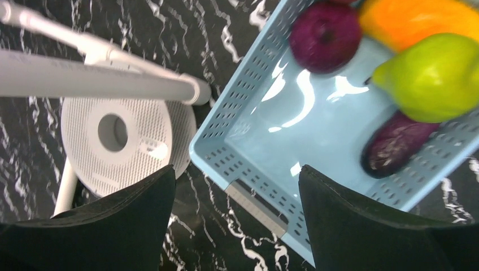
### Measure how far the light-blue basket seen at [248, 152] is from the gripper's fingertips. In inches, please. Just the number.
7.8

### Sideways move to line up with the dark eggplant, please. In inches, please. Just the number. Positive means right.
6.5

### By how much, and which way, is the green pear off to the side of the gripper? In inches, please. Just the number. Use signs: + is right.
6.1

### Is the purple fruit right of the gripper or left of it?
right

### Along the approach direction, how far must the gripper still advance to reach the green pear? In inches, please. Just the number.
3.1

